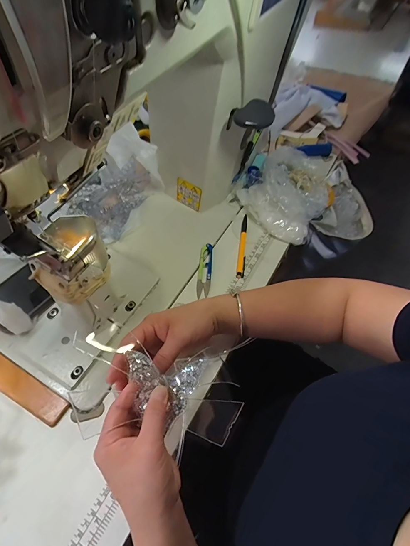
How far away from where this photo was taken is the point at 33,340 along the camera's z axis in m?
0.40

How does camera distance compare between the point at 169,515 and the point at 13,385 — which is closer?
the point at 169,515

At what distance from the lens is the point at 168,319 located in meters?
0.33

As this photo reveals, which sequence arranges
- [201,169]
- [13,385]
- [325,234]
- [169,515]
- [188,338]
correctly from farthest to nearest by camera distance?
[325,234] → [201,169] → [13,385] → [188,338] → [169,515]

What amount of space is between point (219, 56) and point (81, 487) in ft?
1.66

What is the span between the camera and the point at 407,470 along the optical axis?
189 mm

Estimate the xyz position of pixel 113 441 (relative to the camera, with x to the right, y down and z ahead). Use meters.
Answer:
(-0.085, 0.155, 0.266)

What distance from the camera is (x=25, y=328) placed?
1.308ft

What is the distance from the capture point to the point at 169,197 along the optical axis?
1.802 feet

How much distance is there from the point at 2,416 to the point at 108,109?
392mm

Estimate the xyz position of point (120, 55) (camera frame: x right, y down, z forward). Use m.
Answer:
(-0.051, -0.131, 0.174)

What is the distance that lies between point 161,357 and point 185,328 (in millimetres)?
41

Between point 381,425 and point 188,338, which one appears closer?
point 381,425

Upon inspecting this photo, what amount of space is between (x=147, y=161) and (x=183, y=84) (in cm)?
12.2

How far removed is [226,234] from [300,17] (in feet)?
1.06

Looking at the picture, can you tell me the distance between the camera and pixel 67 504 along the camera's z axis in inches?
12.61

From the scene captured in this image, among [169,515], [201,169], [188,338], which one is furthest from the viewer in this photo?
[201,169]

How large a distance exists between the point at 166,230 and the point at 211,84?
0.827ft

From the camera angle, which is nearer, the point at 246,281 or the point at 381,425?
the point at 381,425

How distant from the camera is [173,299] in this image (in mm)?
458

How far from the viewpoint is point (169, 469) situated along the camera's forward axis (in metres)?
0.26

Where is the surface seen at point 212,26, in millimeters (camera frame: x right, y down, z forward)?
(6, -207, 242)

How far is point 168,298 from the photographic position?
45.9 cm
